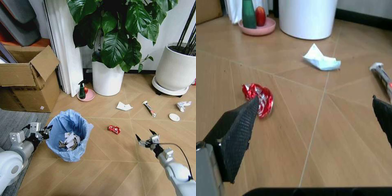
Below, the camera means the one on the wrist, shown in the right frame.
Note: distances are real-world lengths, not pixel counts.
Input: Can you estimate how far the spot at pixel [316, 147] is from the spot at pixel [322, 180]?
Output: approximately 6.6 centimetres
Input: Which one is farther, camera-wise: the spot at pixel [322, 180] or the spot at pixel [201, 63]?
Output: the spot at pixel [201, 63]
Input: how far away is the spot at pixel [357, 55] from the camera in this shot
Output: approximately 68.4 centimetres
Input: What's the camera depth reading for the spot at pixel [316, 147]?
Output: approximately 33.8 centimetres
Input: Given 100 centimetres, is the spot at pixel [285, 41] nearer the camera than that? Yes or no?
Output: yes
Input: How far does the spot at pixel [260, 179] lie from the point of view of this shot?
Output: approximately 28.6 centimetres
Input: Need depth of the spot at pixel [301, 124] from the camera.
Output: approximately 38.1 centimetres
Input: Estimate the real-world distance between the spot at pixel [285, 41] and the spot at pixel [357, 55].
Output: approximately 38.7 centimetres
